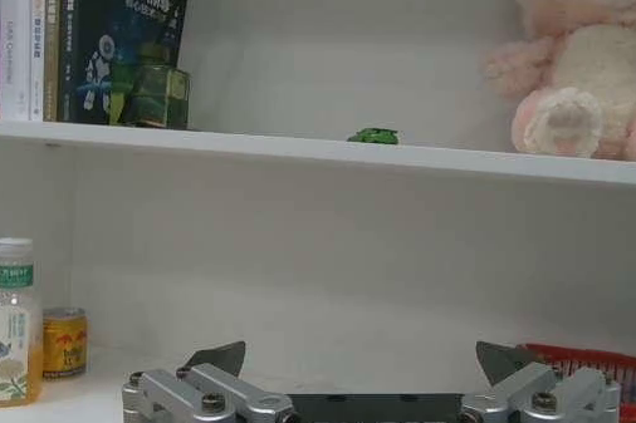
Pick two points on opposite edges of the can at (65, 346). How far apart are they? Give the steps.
Physical span ≈ 9.5 cm
Edges: (65, 308), (65, 377)
Span in pixels = 377 - 308 = 69 px
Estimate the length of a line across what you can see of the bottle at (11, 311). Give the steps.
Physical span ≈ 20.4 cm
Edges: (11, 239), (11, 406)
Span in pixels = 406 - 239 = 167 px
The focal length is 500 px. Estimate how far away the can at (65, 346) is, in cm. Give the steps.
Depth = focal length * physical span / span in pixels = 500 * 9.5 / 69 = 68.8 cm
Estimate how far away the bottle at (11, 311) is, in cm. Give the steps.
Depth = focal length * physical span / span in pixels = 500 * 20.4 / 167 = 61.1 cm
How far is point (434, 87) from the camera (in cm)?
66.8
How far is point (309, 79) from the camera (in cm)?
70.6
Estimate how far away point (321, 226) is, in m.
0.72
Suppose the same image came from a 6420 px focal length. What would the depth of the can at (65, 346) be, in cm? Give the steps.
Depth = focal length * physical span / span in pixels = 6420 * 9.5 / 69 = 883.9 cm
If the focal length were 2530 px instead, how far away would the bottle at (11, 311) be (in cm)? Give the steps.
Depth = focal length * physical span / span in pixels = 2530 * 20.4 / 167 = 309.1 cm
